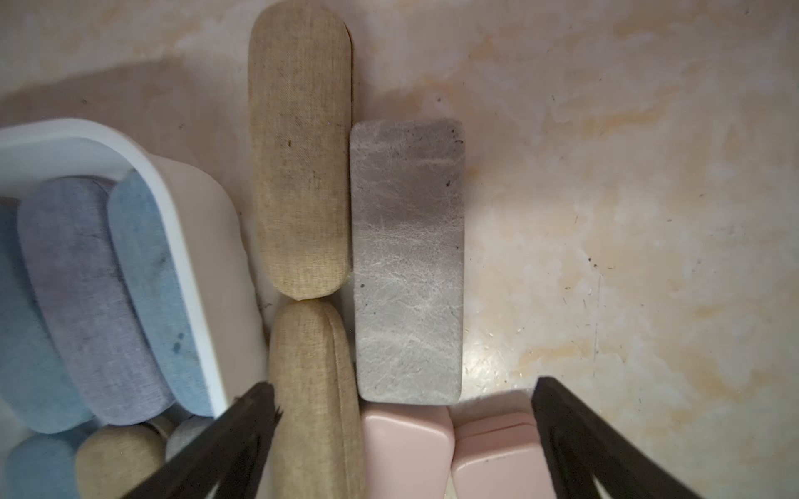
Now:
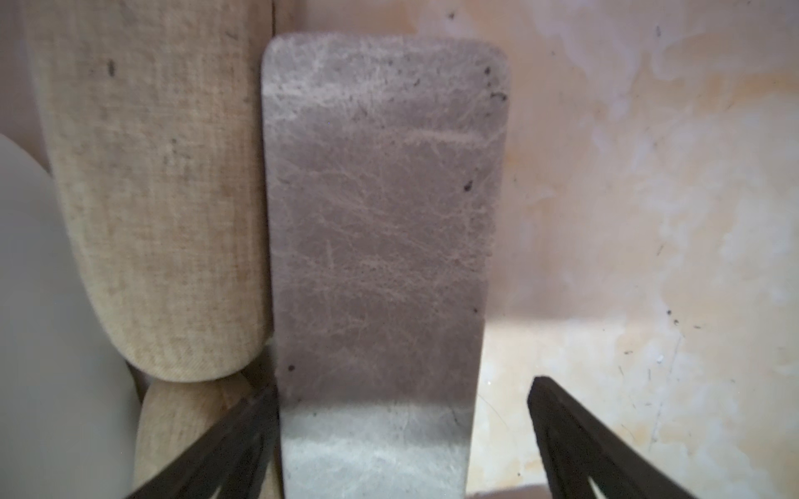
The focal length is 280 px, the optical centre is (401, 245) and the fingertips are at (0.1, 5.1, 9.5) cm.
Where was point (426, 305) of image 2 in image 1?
[431, 246]
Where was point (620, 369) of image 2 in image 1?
[563, 299]
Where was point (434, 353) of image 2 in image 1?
[437, 273]
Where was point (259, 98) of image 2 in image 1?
[348, 150]
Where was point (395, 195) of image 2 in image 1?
[413, 190]
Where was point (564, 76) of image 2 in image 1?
[503, 124]
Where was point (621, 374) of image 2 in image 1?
[565, 303]
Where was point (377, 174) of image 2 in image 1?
[404, 181]
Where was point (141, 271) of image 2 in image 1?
[293, 234]
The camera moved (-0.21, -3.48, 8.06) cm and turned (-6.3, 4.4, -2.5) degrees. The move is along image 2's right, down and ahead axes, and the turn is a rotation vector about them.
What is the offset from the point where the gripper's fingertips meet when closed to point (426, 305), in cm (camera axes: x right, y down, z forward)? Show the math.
Match in image 1: (431, 246)
Lens distortion: small
Without the rotation = (431, 246) rotated by (6.3, -4.4, 2.5) degrees = (410, 216)
Shift in y = 216 - 305 = -89 px
Pixels from centre = 216 - 245 = -29 px
Depth = (focal length * move down - pixels from centre * move ahead) / shift = (280 * (-3.48) - (-29) * 8.06) / (-89) = (-974.4 - (-233.74)) / (-89) = -740.66 / (-89) = 8.3 cm
Right of the camera: about 0.7 cm
Down from the camera: about 1.6 cm
Offset = (right, down, depth) - fingertips = (0.7, 1.6, 8.3) - (0.1, 5.1, 9.5) = (0.6, -3.5, -1.2) cm
Would the fingertips close on that exact spot? no
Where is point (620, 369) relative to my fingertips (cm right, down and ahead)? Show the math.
Match in image 1: (563, 299)
Lens distortion: small
Without the rotation = (563, 299) rotated by (6.3, -4.4, 2.5) degrees = (532, 272)
Shift in y = 272 - 369 = -97 px
Pixels from centre = 272 - 245 = 27 px
Depth = (focal length * move down - pixels from centre * move ahead) / shift = (280 * (-3.48) - 27 * 8.06) / (-97) = (-974.4 - 217.62) / (-97) = -1192.02 / (-97) = 12.3 cm
Right of the camera: about 9.6 cm
Down from the camera: about 5.1 cm
Offset = (right, down, depth) - fingertips = (9.6, 5.1, 12.3) - (0.1, 5.1, 9.5) = (9.5, 0.0, 2.8) cm
Would the fingertips close on that exact spot? no
